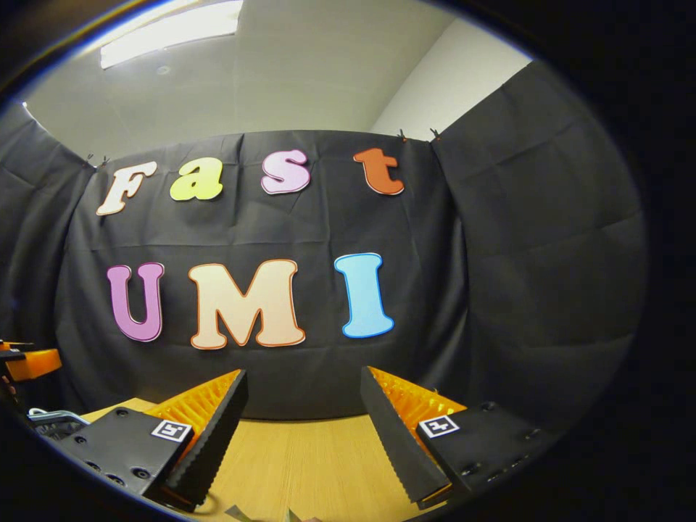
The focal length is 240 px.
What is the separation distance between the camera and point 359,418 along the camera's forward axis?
0.62 meters

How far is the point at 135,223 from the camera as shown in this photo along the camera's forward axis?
22.30 inches

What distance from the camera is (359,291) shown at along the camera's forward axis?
72.7 centimetres

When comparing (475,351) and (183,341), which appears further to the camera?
(475,351)

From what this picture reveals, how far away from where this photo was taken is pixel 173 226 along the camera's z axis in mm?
613

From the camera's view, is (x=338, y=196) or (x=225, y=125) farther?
(x=225, y=125)

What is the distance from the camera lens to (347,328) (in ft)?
2.24

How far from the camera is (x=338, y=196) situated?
81.4cm

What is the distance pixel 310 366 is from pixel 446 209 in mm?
870

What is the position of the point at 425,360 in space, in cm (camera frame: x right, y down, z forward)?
(29.8, 40.1, 74.0)

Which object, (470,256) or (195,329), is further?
(470,256)

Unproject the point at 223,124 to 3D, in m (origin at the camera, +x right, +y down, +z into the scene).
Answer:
(-1.165, -1.616, 1.707)

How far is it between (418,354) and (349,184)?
74.9 centimetres

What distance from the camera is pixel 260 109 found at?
166.1 centimetres

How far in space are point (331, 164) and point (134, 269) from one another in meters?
0.86

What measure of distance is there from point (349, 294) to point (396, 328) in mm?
209

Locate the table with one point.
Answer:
(304,456)

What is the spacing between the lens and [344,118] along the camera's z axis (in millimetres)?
2030
